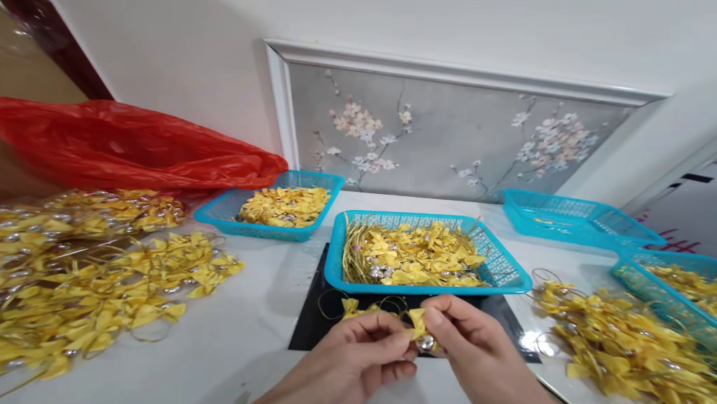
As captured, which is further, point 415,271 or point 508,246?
point 508,246

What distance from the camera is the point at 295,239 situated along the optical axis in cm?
39.8

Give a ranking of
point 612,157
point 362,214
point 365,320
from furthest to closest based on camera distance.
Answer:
1. point 612,157
2. point 362,214
3. point 365,320

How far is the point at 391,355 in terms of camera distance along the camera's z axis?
0.542ft

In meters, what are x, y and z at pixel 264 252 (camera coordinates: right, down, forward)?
(-0.159, 0.115, 0.384)

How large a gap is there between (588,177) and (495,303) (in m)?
0.56

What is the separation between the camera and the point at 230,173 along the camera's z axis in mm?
452

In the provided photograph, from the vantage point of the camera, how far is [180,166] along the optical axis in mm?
365

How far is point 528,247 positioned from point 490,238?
0.14m

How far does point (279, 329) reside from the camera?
258mm

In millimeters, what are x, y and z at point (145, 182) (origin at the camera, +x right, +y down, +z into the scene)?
(-308, -35, 347)

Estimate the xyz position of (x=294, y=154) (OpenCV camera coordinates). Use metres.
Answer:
(-0.154, -0.155, 0.568)

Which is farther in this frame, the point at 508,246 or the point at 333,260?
the point at 508,246

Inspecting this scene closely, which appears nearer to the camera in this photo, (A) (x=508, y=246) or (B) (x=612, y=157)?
(A) (x=508, y=246)

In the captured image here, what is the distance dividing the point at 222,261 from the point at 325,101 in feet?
1.45

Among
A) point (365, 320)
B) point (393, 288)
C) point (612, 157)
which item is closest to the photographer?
point (365, 320)

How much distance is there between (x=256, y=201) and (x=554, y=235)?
0.68 metres

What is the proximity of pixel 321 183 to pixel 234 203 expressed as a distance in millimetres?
205

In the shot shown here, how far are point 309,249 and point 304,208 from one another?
0.13 m

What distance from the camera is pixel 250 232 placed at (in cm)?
39.3

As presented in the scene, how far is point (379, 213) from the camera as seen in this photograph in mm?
420

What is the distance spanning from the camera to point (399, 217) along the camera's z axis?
0.42 meters

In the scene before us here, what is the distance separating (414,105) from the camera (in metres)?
0.48
